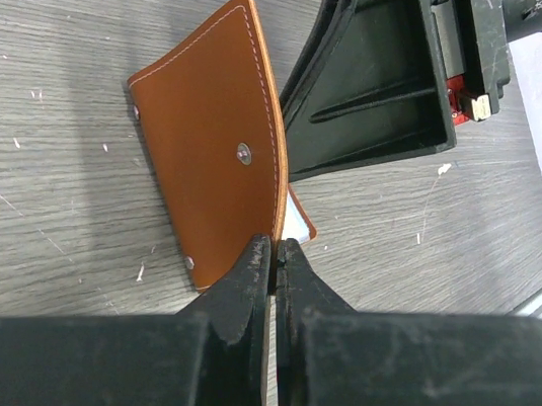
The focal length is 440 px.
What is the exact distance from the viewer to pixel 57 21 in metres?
0.189

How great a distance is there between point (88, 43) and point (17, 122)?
0.166 ft

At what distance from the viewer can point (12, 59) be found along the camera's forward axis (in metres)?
0.174

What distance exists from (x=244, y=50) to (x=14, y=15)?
103 millimetres

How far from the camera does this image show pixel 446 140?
165 mm

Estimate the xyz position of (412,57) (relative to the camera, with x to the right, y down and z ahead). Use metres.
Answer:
(0.054, -0.055, 0.163)

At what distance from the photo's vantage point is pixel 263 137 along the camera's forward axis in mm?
151

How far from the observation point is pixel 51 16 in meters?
0.188

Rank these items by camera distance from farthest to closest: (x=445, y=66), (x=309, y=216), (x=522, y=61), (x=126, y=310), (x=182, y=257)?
(x=522, y=61) > (x=309, y=216) > (x=182, y=257) > (x=126, y=310) > (x=445, y=66)

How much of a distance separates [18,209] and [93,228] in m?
0.029

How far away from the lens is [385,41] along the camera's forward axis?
161 mm

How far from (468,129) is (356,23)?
34.5 centimetres

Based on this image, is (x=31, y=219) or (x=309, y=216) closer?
(x=31, y=219)

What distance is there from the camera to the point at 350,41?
161mm

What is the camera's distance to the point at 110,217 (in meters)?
0.189

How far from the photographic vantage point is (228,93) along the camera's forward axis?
0.159 m

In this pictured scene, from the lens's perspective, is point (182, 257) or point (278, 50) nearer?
point (182, 257)

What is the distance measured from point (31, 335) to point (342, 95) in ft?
0.505

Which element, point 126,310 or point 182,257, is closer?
point 126,310

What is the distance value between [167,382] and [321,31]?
188 mm

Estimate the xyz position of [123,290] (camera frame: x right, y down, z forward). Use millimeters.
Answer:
(-63, 37, 187)

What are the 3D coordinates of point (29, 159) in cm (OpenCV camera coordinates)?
(-9.5, -1.7, 17.2)

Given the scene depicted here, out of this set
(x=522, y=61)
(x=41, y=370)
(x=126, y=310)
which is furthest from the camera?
(x=522, y=61)
